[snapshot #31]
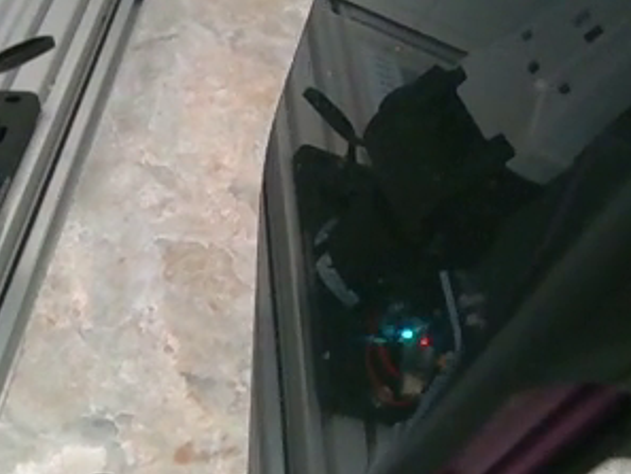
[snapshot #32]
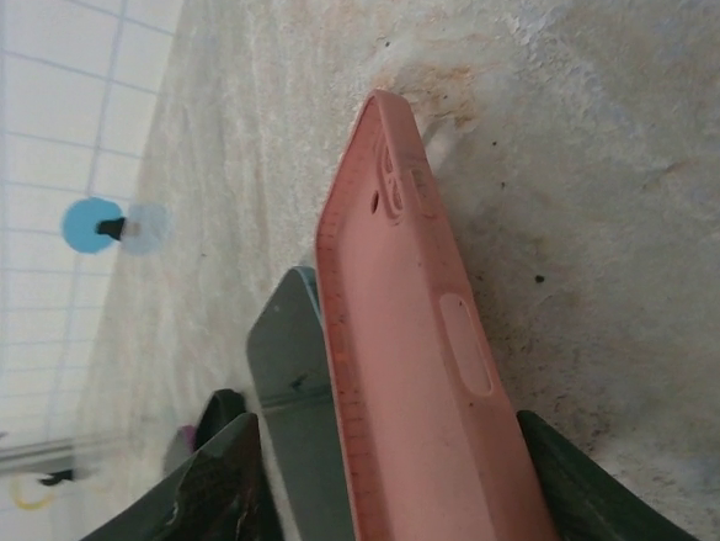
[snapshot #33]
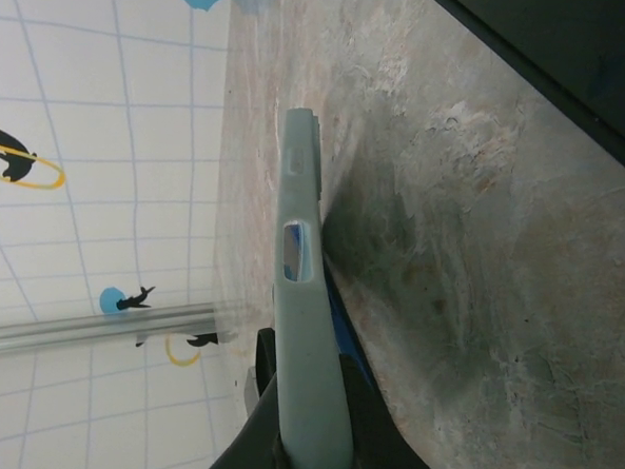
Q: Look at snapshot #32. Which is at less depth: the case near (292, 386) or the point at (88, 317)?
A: case near (292, 386)
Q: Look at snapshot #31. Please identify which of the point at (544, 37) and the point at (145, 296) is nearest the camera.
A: point at (544, 37)
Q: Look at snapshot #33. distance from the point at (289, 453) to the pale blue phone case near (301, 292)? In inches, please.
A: 1.2
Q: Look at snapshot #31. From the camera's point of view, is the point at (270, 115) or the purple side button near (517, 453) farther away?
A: point at (270, 115)
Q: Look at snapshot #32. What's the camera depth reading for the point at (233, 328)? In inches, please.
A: 11.2
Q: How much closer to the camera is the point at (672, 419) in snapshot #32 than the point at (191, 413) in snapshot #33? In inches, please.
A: 22.0
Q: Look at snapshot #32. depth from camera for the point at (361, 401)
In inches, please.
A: 5.9
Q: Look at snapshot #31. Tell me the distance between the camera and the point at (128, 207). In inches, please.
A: 19.1
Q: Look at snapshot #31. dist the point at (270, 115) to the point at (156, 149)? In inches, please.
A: 3.1
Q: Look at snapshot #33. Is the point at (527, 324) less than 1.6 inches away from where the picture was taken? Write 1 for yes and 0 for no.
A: 0
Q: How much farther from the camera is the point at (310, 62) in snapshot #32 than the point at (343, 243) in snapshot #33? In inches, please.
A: 1.3
